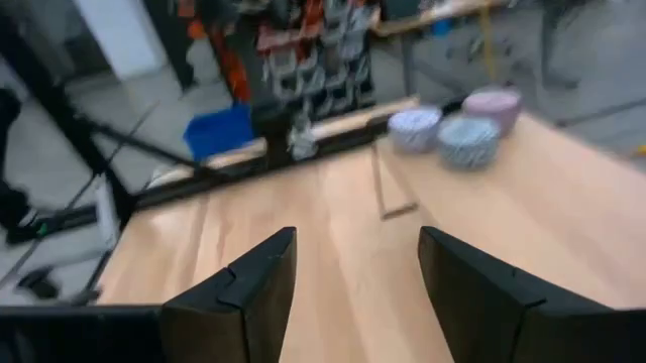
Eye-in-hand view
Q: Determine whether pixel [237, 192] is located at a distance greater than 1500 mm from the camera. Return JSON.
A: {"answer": false}
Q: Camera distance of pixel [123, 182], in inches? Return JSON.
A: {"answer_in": 28.1}
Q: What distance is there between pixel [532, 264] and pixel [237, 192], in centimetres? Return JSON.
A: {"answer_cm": 58.9}
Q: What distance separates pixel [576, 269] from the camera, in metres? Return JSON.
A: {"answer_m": 0.238}
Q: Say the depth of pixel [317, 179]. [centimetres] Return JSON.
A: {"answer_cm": 68.5}
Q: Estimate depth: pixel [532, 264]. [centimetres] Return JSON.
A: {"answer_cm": 24.9}
